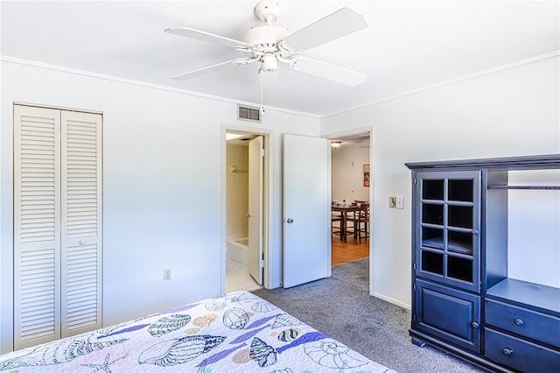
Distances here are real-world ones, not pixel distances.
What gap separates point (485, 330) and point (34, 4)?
3.46 meters

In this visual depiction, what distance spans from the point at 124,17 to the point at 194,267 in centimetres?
237

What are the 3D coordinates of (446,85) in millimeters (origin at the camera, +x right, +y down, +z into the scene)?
(1563, -947, 2816)

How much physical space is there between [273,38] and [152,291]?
2.60 m

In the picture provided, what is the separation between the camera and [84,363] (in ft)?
4.29

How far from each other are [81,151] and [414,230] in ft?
9.66

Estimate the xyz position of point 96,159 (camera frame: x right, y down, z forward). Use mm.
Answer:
(-1641, -239, 2689)

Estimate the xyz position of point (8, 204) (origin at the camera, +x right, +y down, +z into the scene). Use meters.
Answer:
(-2.11, 0.14, 2.33)

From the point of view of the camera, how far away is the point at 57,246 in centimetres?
253

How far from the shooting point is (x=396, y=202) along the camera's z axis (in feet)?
10.7

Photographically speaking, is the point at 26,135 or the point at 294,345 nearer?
the point at 294,345

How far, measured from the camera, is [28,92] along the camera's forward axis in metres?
2.39

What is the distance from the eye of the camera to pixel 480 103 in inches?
102

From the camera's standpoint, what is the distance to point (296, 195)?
12.8ft

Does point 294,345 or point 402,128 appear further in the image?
point 402,128

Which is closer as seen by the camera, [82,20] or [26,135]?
[82,20]

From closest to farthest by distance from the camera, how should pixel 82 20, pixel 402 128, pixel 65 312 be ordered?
pixel 82 20 → pixel 65 312 → pixel 402 128

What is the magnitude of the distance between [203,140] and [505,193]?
2.81m

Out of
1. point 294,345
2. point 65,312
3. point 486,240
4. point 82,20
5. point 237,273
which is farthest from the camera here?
point 237,273

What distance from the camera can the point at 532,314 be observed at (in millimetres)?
1906

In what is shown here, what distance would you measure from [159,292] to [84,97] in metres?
1.94

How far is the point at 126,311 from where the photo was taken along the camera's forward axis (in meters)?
2.83

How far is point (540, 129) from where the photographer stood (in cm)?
228
